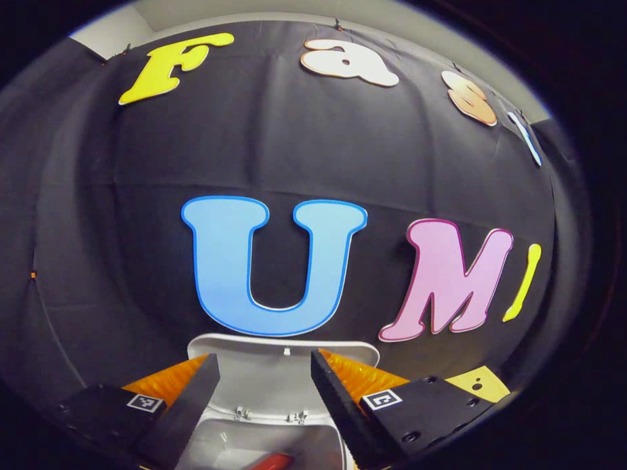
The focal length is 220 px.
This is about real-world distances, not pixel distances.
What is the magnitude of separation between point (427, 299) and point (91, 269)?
0.805 m

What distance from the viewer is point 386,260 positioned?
0.393 metres

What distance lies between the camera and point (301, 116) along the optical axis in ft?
1.165

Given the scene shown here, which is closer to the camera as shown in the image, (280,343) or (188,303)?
(280,343)

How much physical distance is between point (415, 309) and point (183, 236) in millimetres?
505

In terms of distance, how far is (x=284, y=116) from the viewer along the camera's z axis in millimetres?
352

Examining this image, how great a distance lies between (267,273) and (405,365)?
0.466 m

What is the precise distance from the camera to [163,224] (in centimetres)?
34.4

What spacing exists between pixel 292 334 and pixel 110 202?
52.4cm

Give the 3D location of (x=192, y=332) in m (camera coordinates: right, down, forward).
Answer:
(-0.255, 0.247, 0.378)

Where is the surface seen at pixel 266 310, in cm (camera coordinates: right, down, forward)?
(-8.5, 16.2, 37.8)

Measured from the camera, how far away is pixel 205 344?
155 millimetres

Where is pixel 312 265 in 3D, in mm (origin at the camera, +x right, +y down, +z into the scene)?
(-1, 60, 379)

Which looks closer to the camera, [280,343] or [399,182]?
[280,343]

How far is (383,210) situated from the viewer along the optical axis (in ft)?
1.259

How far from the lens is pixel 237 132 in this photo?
34.5 centimetres

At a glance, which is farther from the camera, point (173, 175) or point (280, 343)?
point (173, 175)

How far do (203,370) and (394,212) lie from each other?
388 millimetres

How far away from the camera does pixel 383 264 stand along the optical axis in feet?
1.291

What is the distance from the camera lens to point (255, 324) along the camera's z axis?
380 millimetres

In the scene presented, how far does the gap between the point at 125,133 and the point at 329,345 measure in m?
0.607
